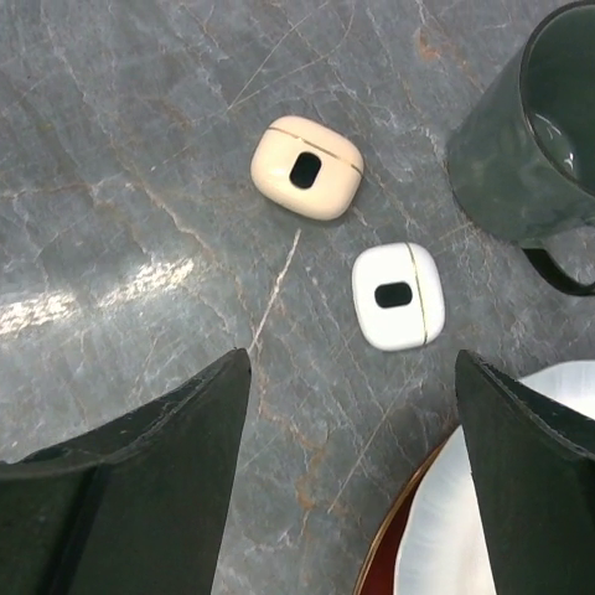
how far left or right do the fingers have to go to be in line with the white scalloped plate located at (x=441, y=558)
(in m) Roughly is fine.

Right by 0.04 m.

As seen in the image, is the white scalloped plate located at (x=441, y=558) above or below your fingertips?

Below.

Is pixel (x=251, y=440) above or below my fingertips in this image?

Below.

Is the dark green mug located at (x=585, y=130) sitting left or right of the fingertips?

Right.

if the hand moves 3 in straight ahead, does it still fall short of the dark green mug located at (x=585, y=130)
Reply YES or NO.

YES.

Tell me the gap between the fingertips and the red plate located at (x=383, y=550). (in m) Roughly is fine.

Around 0.12 m.

